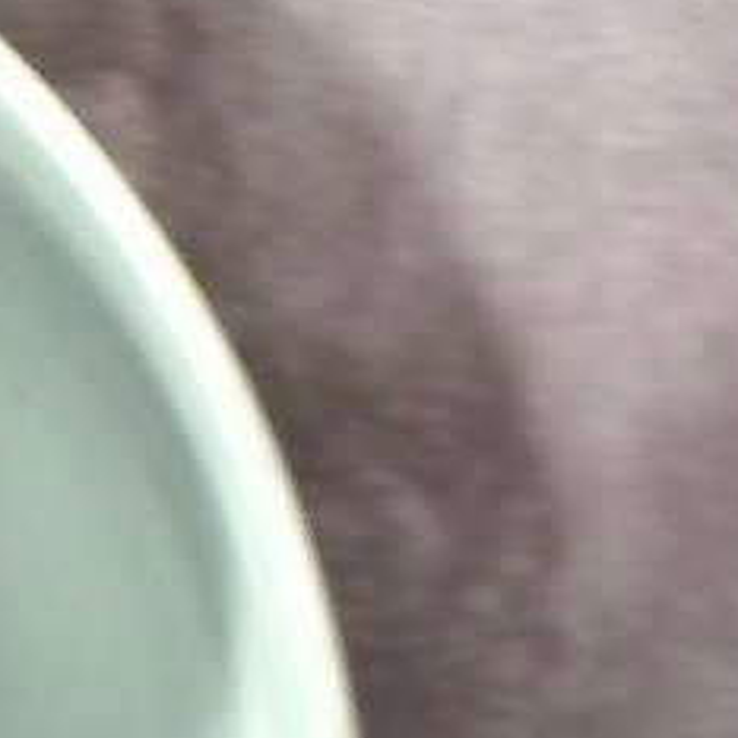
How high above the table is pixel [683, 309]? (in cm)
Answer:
0.0 cm
